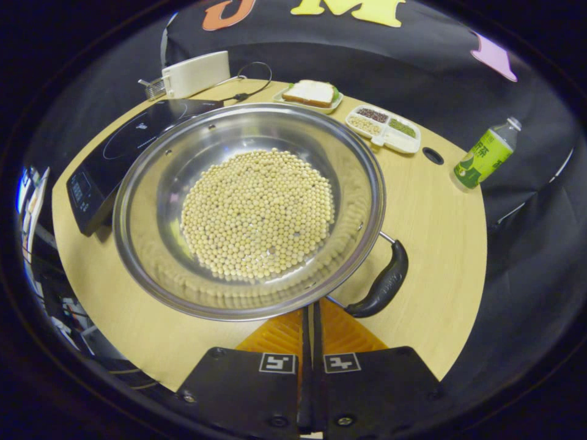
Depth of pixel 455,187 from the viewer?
27.7 cm.
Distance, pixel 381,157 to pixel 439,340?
33.6 cm.
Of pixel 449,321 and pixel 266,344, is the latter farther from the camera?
Nope.
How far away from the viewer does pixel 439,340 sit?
14.7 cm.
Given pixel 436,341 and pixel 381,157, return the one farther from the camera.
Pixel 381,157.
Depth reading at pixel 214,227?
20.5 cm.
